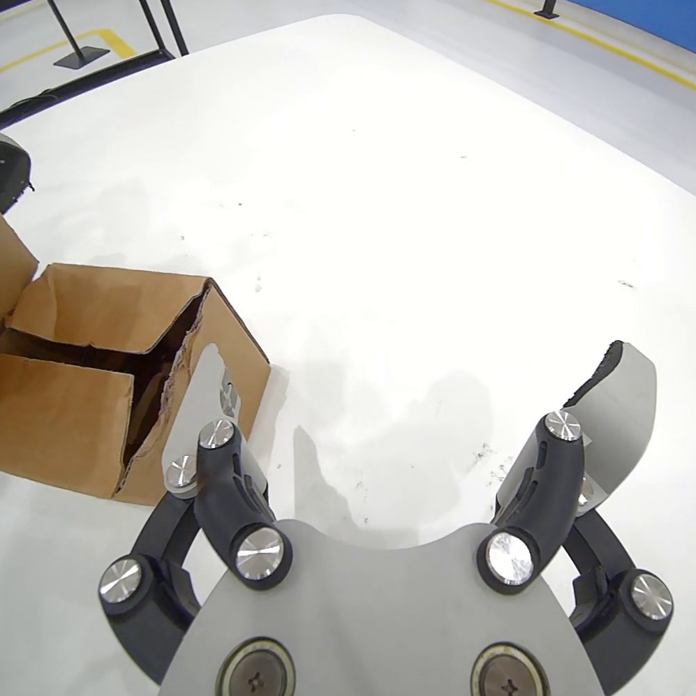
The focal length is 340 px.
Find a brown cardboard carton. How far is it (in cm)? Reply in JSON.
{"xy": [100, 421], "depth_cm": 11.6}
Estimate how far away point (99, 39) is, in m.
2.000
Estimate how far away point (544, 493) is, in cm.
7.0
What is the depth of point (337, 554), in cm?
6.0
